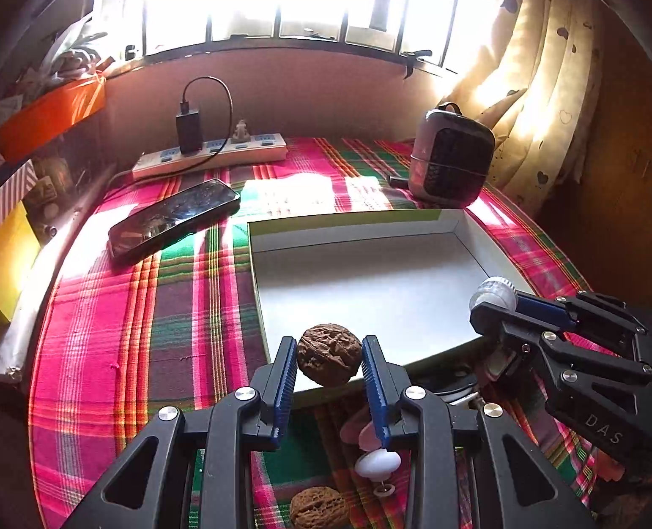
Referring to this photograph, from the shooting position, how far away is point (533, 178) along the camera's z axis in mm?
676

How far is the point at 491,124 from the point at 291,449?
0.701 meters

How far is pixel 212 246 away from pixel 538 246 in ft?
1.543

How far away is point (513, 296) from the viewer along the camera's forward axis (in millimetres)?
116

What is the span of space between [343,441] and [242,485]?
107 millimetres

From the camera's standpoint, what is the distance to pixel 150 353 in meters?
0.153

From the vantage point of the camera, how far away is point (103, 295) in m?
0.179

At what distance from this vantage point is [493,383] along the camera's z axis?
0.163m

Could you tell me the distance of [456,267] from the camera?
0.251m

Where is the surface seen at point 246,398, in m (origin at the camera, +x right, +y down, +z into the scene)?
(-0.026, 0.043, 0.074)

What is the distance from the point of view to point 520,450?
0.139 feet

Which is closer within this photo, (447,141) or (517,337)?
(517,337)

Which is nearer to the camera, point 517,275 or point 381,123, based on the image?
point 517,275

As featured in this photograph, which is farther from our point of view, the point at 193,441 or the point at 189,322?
the point at 189,322

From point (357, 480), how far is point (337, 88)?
624mm

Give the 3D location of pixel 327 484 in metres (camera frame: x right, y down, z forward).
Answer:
(0.001, 0.127, 0.111)

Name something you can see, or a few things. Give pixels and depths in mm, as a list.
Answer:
- brown walnut (328, 353): 105 mm
- charger (190, 131): 327 mm
- small dark heater (451, 155): 288 mm
- phone (172, 219): 245 mm

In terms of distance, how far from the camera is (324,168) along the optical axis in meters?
0.386
